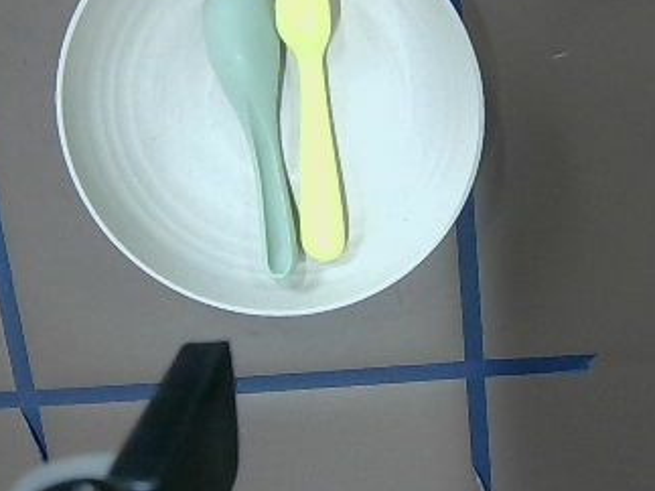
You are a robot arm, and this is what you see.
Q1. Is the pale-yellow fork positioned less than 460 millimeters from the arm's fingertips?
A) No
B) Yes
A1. B)

